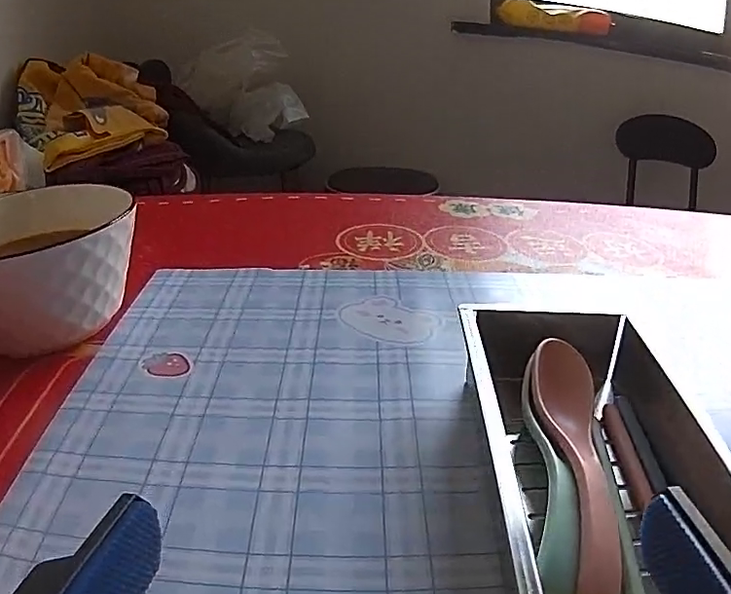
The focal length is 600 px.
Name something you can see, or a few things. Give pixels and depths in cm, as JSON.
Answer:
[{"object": "pink spoon", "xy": [580, 456], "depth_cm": 21.9}, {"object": "steel utensil tray", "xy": [684, 395], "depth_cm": 22.8}, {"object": "green spoon", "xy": [553, 502], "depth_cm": 20.0}]

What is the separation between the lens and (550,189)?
133.3 cm

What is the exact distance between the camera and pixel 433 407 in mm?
289

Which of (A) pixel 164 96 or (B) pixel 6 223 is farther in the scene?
(A) pixel 164 96

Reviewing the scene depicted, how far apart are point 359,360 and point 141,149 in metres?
0.587

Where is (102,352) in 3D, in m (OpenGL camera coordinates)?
(-0.156, -0.031, -0.331)

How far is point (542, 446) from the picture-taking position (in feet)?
0.761

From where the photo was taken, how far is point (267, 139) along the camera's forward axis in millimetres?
1057

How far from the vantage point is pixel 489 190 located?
1334 millimetres

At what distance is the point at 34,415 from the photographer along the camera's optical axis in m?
0.274

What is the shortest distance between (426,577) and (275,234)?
368 millimetres

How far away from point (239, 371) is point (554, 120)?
1162mm

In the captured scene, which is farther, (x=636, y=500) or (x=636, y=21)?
(x=636, y=21)

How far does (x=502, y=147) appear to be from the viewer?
1297 mm

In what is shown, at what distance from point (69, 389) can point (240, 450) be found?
11.3 cm

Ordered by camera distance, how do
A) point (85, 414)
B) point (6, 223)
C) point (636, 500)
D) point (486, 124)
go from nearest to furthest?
point (636, 500) → point (85, 414) → point (6, 223) → point (486, 124)

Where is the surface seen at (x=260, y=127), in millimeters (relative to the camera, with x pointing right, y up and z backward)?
(-191, 307, -1046)

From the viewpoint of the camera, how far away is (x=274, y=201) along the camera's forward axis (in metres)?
0.606
